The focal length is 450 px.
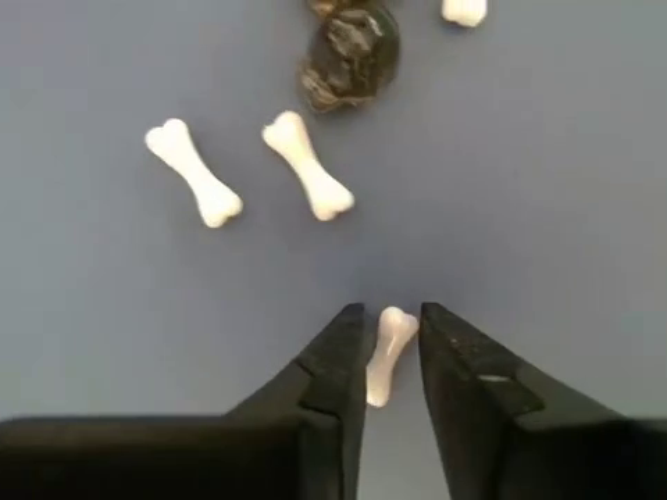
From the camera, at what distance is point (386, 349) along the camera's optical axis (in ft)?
0.356

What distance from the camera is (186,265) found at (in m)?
0.109

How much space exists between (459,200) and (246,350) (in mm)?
62

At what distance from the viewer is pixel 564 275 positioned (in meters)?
0.105

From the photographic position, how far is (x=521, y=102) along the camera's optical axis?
0.098 meters

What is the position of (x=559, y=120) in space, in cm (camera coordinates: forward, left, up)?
(9.9, -5.0, 2.9)

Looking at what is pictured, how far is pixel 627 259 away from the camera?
0.104m

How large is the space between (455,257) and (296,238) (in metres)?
0.037

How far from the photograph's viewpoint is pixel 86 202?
4.20 inches

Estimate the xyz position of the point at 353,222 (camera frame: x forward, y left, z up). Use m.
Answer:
(0.105, -0.005, 0.006)

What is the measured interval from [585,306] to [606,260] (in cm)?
1.2

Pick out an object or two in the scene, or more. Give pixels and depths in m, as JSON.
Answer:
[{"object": "dark grey trinket", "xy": [350, 56], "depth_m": 0.085}]

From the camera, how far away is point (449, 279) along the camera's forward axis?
0.107m

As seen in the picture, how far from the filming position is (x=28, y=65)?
0.333 feet

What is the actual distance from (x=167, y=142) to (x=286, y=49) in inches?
1.29
